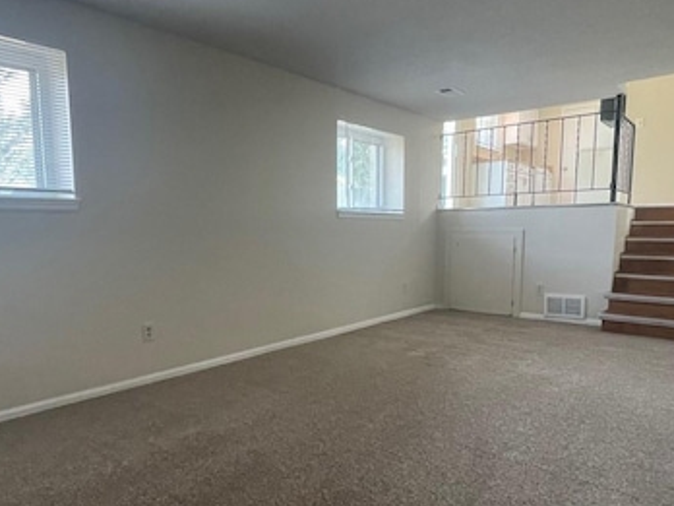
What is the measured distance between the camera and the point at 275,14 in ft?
10.9

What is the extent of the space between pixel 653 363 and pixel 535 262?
7.17 feet

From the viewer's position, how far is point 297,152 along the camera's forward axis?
456cm

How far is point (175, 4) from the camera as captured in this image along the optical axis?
3.13 m

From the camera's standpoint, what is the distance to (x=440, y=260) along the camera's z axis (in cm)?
668

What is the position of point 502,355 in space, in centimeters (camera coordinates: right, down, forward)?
(139, 89, 414)

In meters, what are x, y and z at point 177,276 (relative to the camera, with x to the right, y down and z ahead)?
(-1.20, 0.19, 3.61)

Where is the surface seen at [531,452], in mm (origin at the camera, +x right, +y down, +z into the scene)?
(921, 962, 2297)

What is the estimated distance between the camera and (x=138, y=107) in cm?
338

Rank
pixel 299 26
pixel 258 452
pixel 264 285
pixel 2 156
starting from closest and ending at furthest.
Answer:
1. pixel 258 452
2. pixel 2 156
3. pixel 299 26
4. pixel 264 285

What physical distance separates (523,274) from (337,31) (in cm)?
377

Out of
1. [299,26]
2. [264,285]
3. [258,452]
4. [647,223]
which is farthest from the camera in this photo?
[647,223]

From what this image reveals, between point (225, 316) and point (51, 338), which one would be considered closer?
point (51, 338)

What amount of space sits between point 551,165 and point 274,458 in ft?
29.2

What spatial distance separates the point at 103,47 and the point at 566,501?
356cm

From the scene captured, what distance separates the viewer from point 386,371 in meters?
3.65

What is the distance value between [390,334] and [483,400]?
6.54ft

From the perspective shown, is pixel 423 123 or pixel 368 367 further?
pixel 423 123

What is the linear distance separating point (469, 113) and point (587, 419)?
14.5 ft

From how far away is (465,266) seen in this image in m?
6.49

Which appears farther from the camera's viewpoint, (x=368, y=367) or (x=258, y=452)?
(x=368, y=367)

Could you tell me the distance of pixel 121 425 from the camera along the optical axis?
2632mm

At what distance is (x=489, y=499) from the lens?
1.88m
